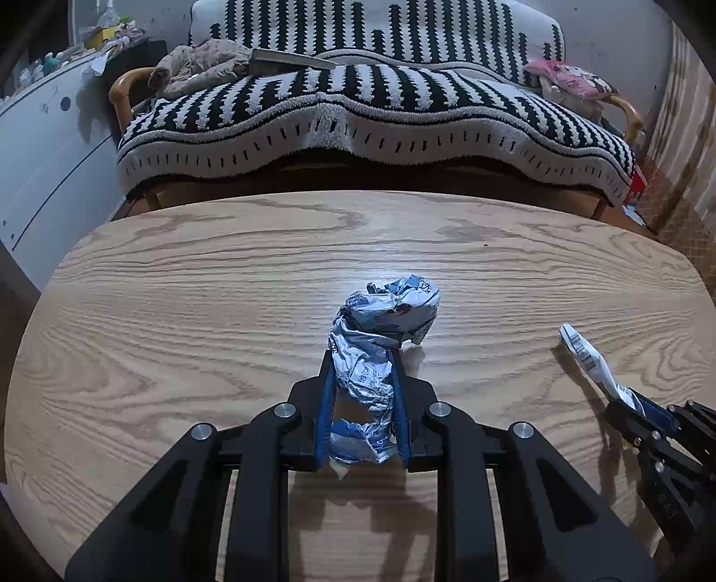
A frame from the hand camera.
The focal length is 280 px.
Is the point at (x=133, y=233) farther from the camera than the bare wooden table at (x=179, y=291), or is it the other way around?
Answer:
The point at (x=133, y=233)
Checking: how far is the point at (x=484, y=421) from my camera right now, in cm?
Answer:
13.4 centimetres
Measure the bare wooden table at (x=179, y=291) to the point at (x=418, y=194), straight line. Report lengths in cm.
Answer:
23.1 centimetres
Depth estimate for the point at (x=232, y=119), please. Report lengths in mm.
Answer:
471 millimetres
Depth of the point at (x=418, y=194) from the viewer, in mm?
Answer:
254 millimetres
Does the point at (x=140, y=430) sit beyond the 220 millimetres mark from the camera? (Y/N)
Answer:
N
